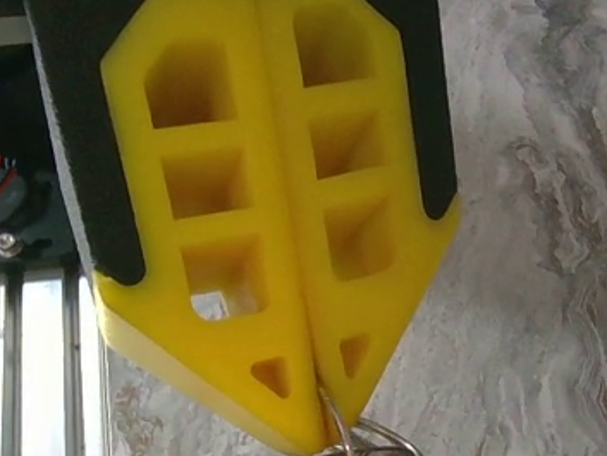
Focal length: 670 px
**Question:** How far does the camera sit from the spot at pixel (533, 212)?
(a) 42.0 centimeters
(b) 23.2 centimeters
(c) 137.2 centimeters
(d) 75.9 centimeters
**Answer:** a

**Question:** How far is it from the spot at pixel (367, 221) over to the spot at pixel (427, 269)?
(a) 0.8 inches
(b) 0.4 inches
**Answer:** b

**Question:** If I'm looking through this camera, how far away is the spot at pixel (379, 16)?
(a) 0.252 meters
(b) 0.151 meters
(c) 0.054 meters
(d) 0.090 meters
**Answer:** d

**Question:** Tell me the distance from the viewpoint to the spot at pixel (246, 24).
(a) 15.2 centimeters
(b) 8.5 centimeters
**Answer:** b

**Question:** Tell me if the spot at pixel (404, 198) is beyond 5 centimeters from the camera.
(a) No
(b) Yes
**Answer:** b

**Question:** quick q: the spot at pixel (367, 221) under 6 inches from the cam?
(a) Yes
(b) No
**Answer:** a

